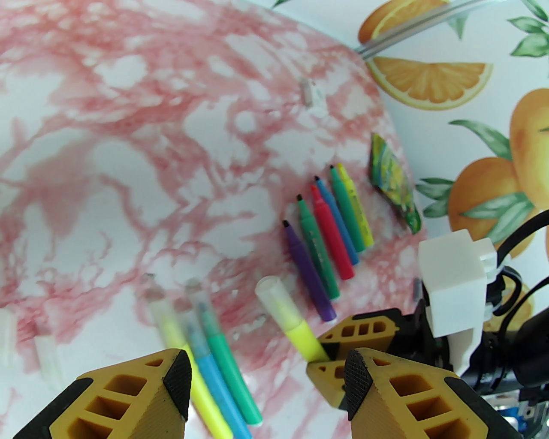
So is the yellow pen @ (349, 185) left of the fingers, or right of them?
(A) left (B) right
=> B
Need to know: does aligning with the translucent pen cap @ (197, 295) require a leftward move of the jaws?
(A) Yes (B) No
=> A
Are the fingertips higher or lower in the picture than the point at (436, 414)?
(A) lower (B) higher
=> B
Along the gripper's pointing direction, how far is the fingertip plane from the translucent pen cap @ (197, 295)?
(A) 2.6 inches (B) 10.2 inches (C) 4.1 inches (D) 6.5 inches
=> C
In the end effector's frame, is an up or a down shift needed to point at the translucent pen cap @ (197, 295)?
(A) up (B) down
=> B
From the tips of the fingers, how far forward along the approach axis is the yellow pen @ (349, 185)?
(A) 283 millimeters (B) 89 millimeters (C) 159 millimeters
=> A
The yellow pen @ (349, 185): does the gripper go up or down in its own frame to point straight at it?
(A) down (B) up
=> A
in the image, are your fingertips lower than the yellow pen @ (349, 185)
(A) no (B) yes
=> B
